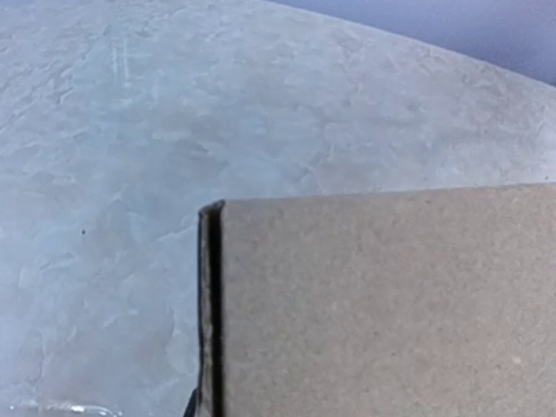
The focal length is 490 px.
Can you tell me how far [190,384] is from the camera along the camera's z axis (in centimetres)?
18.4

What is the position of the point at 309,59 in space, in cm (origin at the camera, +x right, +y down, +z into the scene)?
(3.0, -13.5, 42.8)

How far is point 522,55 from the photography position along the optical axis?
20.67 inches

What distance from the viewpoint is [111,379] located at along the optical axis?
18.1cm

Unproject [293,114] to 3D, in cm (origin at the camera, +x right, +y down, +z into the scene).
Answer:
(1.2, -6.9, 35.1)

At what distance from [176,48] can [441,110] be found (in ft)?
0.80

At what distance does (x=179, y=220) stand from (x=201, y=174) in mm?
41

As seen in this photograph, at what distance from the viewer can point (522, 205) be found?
0.07 metres

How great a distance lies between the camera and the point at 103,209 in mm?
253

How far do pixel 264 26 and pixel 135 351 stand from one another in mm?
389

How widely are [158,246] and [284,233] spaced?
0.618 feet

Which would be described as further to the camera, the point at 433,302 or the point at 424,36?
the point at 424,36

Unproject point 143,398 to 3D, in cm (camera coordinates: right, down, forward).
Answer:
(-5.1, 7.6, 17.7)

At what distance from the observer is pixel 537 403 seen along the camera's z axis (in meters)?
0.05

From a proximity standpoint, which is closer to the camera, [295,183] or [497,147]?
[295,183]

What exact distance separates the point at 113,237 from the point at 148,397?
0.09 metres

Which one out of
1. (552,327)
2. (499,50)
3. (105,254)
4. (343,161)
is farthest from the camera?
(499,50)

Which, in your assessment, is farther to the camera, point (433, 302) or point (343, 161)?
point (343, 161)

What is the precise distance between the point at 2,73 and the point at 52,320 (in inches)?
10.74

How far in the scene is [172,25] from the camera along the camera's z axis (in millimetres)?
468

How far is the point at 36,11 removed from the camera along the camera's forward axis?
48.3 cm

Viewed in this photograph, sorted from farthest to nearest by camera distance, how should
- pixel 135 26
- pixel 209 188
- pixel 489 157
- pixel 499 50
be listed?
pixel 499 50
pixel 135 26
pixel 489 157
pixel 209 188

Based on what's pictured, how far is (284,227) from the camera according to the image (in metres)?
0.06
